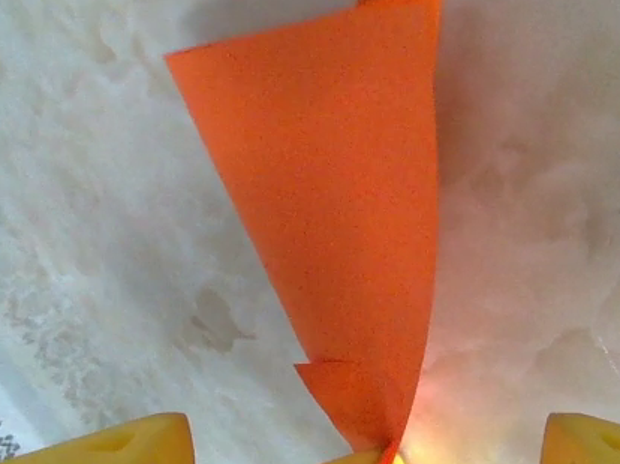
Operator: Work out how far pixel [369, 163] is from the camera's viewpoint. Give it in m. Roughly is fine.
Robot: 0.13 m
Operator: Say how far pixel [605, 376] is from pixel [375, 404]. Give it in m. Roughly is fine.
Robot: 0.08 m
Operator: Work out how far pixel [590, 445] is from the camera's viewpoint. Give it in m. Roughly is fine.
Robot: 0.07 m
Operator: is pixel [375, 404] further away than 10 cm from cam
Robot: yes
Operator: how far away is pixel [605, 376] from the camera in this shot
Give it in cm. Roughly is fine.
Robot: 12 cm
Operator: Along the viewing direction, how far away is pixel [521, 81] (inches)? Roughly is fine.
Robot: 4 in
